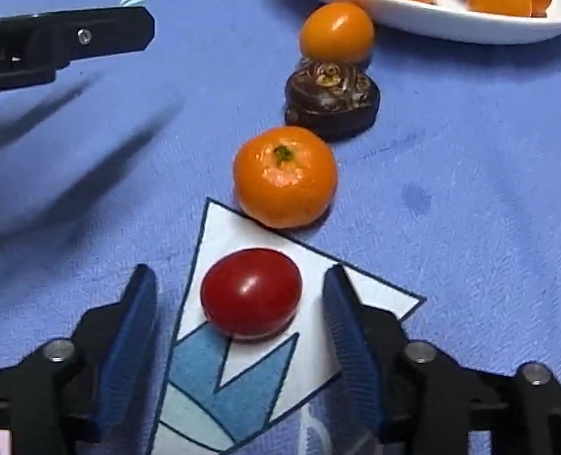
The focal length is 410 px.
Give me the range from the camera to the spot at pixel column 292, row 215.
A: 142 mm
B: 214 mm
A
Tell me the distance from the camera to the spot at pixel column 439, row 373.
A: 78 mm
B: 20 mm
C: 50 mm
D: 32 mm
A
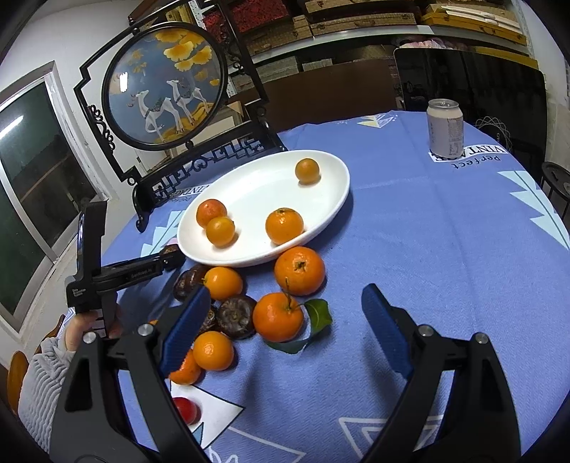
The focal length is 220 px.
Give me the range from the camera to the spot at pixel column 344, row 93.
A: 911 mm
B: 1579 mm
A
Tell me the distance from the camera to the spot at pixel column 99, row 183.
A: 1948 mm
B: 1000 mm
B
